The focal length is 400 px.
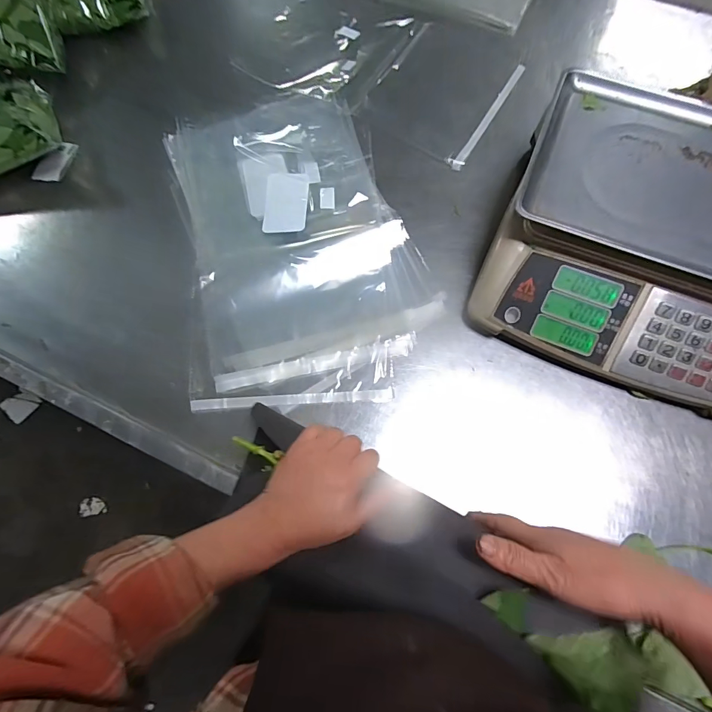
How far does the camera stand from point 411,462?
0.471 m

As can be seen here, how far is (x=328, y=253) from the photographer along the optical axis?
543 mm

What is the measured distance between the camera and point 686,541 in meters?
0.433

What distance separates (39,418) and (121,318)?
1.065 m

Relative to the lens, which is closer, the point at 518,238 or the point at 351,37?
the point at 518,238

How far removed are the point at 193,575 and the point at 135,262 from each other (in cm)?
43.9

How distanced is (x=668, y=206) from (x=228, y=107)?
612 mm

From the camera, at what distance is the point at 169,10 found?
26.41 inches

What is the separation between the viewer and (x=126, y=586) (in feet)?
0.857

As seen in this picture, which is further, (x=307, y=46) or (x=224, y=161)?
(x=307, y=46)

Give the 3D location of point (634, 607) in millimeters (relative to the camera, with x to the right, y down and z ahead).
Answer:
(173, 156, 248)

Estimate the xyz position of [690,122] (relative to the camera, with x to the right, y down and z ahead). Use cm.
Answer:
(40.4, -28.2, 48.2)

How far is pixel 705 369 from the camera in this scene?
443mm

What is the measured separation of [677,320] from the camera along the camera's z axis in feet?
1.449

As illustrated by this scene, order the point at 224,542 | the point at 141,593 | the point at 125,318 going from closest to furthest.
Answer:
the point at 141,593, the point at 224,542, the point at 125,318

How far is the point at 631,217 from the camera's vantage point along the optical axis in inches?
17.76

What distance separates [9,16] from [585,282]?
33.27 inches

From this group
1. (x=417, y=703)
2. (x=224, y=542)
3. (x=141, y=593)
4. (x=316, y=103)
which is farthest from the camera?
(x=316, y=103)

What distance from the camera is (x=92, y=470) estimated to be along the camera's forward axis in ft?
4.411

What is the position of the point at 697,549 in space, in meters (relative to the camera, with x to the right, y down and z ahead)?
(0.369, 0.208, 0.430)

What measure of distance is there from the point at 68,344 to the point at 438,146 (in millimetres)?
584

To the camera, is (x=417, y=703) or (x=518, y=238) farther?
(x=518, y=238)

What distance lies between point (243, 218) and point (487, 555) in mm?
494
